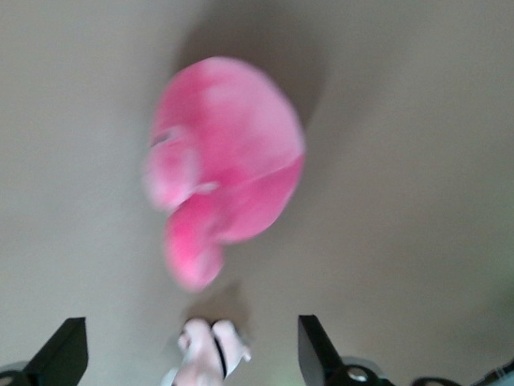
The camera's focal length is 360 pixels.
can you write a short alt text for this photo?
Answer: a blurry pink soft object and a smaller pale pink one sit on a plain surface near a gripper.
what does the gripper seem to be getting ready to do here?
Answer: pick up a soft toy
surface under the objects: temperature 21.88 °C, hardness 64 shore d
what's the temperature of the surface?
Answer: the surface is at 21.88 °c.
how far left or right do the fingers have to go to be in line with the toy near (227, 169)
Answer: Right 0.022 metres.
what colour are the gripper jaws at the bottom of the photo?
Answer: black
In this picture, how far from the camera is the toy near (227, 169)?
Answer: Approximately 0.318 metres.
